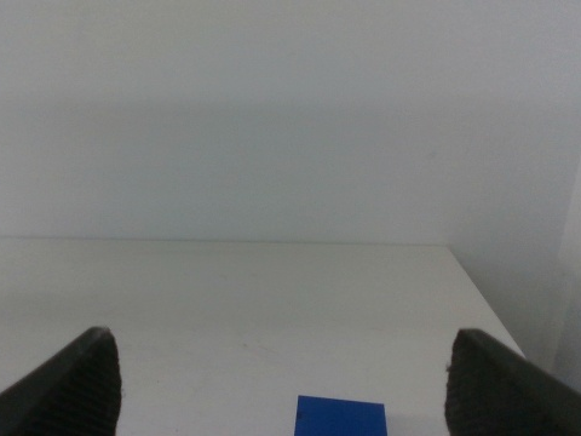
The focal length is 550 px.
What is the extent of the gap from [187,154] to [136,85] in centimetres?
9.4

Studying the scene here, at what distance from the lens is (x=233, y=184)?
25.26 inches

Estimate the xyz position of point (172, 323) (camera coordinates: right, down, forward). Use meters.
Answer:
(-0.106, 0.096, 0.487)

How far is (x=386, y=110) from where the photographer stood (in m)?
0.62

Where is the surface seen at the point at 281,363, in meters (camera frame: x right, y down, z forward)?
(-0.007, 0.116, 0.437)

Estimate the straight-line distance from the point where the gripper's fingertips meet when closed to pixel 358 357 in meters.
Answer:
0.34

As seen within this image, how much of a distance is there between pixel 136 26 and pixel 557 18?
440 mm

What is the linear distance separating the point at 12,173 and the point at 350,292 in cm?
41.7

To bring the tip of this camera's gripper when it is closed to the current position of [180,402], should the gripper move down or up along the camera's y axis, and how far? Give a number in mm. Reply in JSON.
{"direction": "down", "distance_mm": 100}

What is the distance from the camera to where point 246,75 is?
1.964ft

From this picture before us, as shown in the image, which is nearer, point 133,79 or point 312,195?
point 133,79

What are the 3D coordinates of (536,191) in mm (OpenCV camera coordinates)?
(281, -30, 654)

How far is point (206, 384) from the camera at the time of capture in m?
0.41

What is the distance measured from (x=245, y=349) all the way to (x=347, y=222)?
25.5 centimetres

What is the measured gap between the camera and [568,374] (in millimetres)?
667

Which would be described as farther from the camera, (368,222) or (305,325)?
(368,222)

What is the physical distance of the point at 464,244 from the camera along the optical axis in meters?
0.67

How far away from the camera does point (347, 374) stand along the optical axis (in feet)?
1.40

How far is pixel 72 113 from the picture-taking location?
23.92 inches

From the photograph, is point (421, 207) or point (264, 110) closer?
point (264, 110)

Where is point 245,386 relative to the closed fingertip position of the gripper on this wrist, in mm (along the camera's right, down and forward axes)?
(-33, 94, 289)

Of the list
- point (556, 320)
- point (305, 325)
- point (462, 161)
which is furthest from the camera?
point (556, 320)

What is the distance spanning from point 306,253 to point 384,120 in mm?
174

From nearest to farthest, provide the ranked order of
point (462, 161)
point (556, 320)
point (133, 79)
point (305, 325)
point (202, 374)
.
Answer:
point (202, 374) → point (305, 325) → point (133, 79) → point (462, 161) → point (556, 320)

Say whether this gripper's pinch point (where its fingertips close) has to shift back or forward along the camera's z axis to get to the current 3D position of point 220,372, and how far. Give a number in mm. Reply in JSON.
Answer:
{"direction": "forward", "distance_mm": 304}

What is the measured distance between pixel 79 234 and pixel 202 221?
15.5 centimetres

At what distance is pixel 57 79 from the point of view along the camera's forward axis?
23.40 inches
